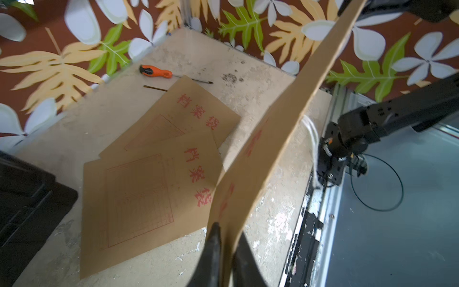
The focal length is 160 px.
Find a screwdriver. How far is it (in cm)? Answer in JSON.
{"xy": [150, 71], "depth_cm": 55.5}
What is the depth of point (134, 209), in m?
0.37
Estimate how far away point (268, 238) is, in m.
0.38
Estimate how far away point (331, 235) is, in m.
0.39
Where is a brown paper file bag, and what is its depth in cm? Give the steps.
Location: (149, 188)
Edges: (130, 150), (159, 246)
Size in pixels = sqrt((159 - 130)^2 + (246 - 150)^2) = 100 px
Actual size: about 23.7 cm
Depth = focal length * actual size / size in pixels = 160 * 23.7 / 100 = 37.9 cm
